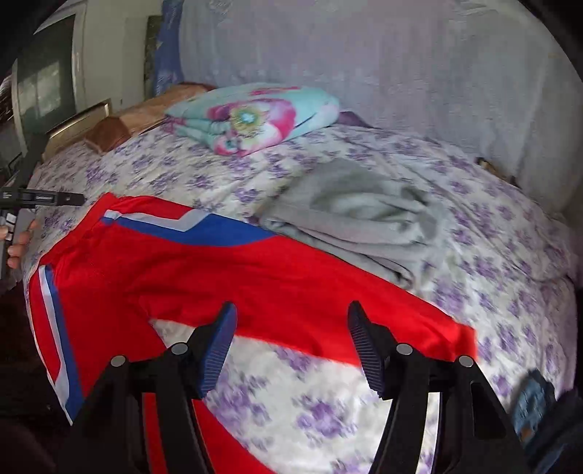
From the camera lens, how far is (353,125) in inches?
25.25

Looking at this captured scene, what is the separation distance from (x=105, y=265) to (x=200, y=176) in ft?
0.81

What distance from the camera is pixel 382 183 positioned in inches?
12.80

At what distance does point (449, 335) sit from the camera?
228 mm

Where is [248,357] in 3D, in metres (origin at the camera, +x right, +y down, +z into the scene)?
(-0.046, 0.113, 0.211)

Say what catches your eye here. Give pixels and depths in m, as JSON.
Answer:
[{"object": "red pants", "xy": [219, 277], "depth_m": 0.275}, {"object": "grey garment", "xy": [361, 215], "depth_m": 0.279}]

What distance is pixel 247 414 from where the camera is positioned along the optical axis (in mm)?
170

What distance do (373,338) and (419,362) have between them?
23mm

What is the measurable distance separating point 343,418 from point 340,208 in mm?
255

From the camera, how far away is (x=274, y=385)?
0.19m

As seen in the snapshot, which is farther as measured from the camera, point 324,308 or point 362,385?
point 324,308

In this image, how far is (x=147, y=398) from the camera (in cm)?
15.2

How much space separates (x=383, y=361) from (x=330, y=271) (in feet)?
0.69

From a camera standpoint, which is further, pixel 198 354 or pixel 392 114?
pixel 392 114

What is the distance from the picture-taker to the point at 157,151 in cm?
48.4

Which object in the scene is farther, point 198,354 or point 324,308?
point 324,308

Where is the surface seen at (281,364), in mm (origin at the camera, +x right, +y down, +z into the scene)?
(-12, 120, 209)

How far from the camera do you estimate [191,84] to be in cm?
73.1
